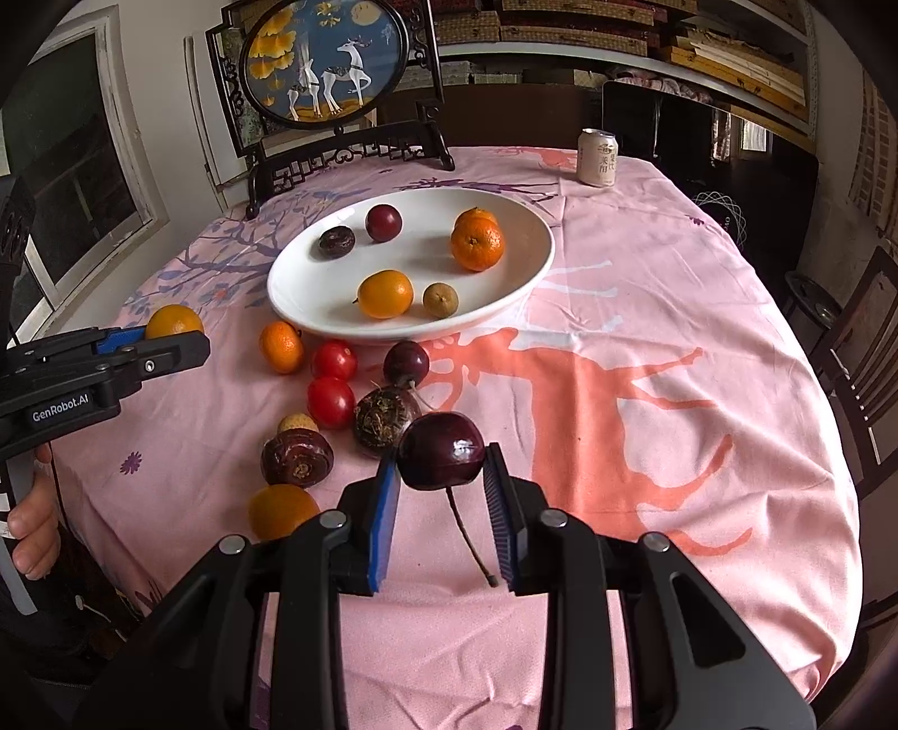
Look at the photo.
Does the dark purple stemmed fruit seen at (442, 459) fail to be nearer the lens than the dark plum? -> no
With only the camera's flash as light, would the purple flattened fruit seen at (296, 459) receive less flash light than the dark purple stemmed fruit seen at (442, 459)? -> yes
